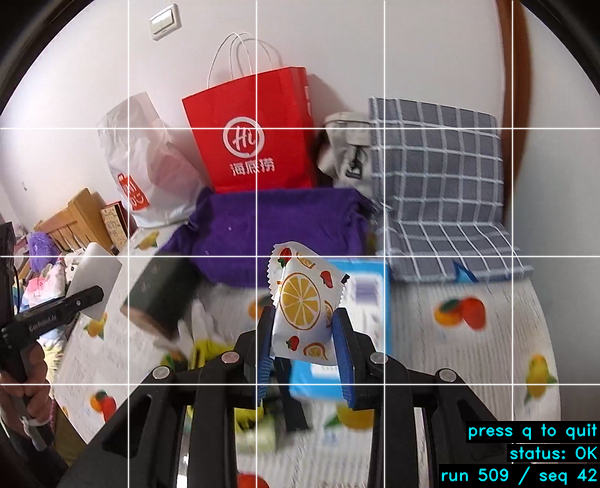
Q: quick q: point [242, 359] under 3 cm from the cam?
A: No.
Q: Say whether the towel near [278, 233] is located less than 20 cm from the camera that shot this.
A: No.
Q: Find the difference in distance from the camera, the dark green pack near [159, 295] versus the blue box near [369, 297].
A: 4.1 cm.
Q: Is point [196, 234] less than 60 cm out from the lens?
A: Yes.
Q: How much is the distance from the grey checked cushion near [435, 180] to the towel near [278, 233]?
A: 28.8 cm.
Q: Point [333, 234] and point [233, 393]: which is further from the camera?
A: Point [333, 234].
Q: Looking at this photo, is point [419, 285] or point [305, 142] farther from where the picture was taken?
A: Point [305, 142].
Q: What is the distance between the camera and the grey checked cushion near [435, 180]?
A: 32.5 cm.
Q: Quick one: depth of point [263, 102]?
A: 33.4 cm.
